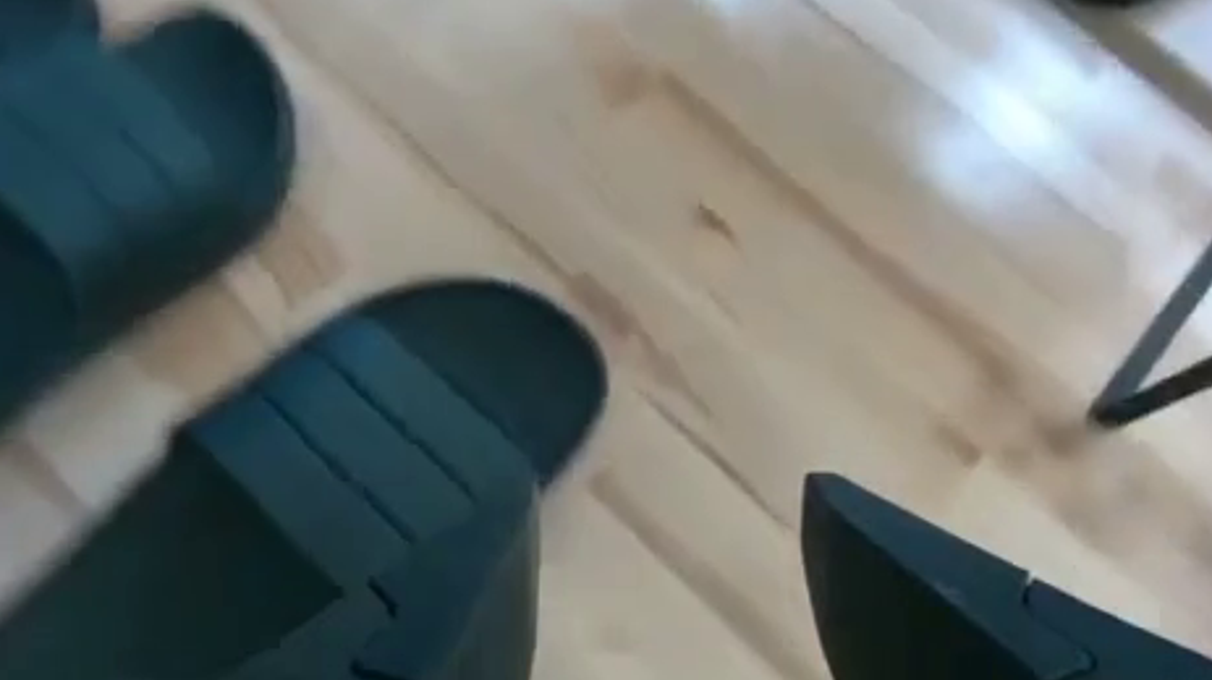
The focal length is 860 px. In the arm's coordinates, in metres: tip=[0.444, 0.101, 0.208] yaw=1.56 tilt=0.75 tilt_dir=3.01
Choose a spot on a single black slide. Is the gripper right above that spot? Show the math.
Single black slide: pixel (304, 547)
Going straight down, the gripper lands at: (577, 638)
Gap right in the picture ≈ -0.088 m
Gap up in the picture ≈ 0.022 m
Picture right, in the arm's axes = (cos(yaw), sin(yaw)) = (cos(1.56), sin(1.56)) = (0.011, 1.000)
Picture up, in the arm's axes = (-sin(yaw), cos(yaw)) = (-1.000, 0.011)
Move = gap right · picture right + gap up · picture up = -0.088 · (0.011, 1.000) + 0.022 · (-1.000, 0.011) = (-0.023, -0.088) m
Goal = tip + move = (0.444, 0.101) + (-0.023, -0.088) = (0.421, 0.013) m
Length of the move = √((-0.023)² + (-0.088)²) = 0.091 m
Lined up (within 0.02 m)? 0.091 ≥ 0.02, so no
